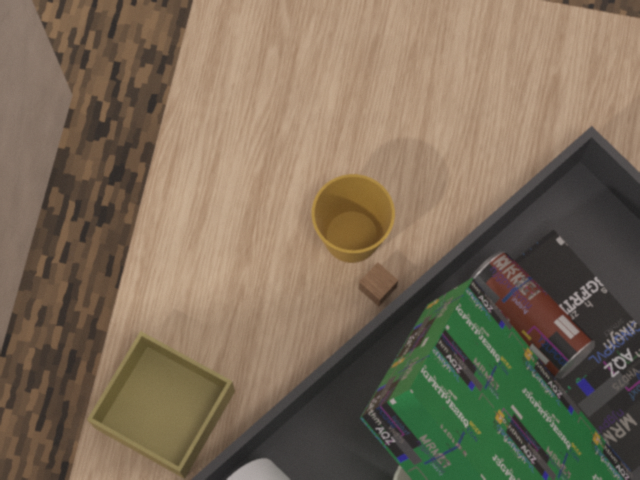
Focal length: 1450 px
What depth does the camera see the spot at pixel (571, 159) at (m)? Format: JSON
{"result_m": 1.51}
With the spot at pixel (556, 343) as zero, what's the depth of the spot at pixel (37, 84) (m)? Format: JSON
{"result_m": 0.62}
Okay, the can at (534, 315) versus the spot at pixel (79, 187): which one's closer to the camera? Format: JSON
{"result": "can at (534, 315)"}
